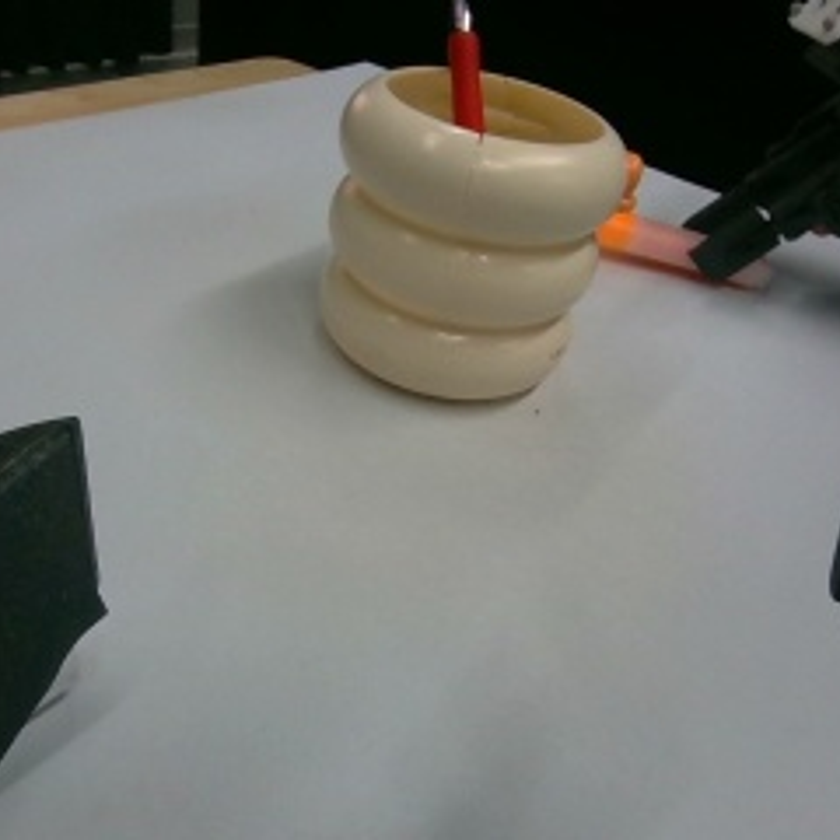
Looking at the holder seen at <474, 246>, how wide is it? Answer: 0.095 m
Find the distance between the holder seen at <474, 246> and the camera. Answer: 0.251 m
